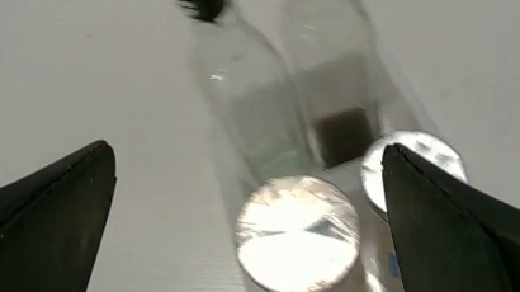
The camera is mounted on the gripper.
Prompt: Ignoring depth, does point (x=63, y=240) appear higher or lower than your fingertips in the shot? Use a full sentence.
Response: In the shot, point (x=63, y=240) appears lower than the fingertips.

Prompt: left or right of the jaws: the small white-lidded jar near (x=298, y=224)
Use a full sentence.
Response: To grasp the small white-lidded jar near (x=298, y=224), the jaws have to slide right.

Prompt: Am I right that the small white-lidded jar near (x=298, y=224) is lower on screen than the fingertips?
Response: Yes.

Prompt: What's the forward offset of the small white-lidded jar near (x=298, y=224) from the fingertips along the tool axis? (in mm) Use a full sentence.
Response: The remaining forward travel before the fingers are even with the small white-lidded jar near (x=298, y=224) is 36mm.

